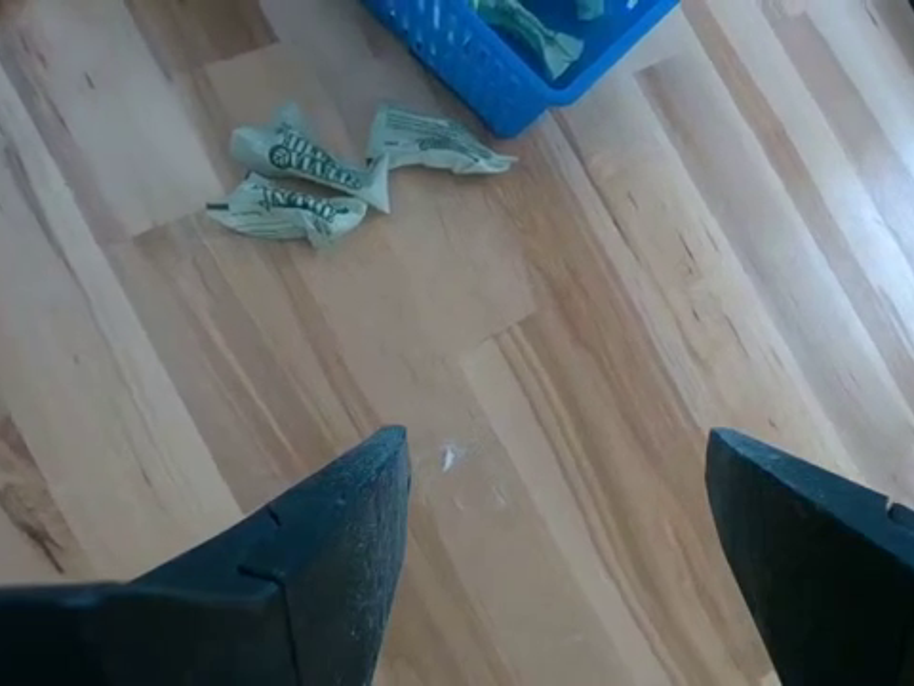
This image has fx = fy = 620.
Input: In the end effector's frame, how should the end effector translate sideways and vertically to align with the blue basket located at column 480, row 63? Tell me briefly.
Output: It's 0.021 m left and 0.073 m up.
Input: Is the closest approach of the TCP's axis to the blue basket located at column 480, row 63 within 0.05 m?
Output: No
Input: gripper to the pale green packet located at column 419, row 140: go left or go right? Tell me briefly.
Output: I'd say left.
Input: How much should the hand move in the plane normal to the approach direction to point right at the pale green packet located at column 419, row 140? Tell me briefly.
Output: Go 0.045 m left and 0.046 m up.
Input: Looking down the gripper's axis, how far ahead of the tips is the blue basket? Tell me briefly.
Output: Still 0.147 m.
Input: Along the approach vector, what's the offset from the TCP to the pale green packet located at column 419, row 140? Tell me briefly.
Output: About 0.151 m along the axis.
